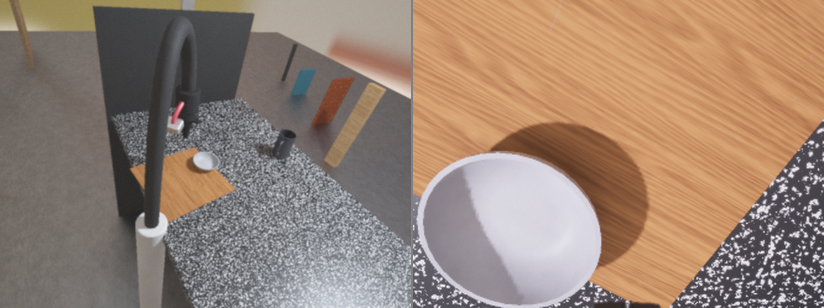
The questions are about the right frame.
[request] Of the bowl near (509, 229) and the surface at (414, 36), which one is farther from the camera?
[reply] the bowl near (509, 229)
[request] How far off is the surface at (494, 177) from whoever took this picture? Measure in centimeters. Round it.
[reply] 25 cm
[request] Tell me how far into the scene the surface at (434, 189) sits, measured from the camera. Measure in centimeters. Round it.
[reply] 23 cm
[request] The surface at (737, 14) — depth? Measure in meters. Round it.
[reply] 0.20 m
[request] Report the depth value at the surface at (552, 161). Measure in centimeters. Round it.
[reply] 25 cm
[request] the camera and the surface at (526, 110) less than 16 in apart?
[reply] yes
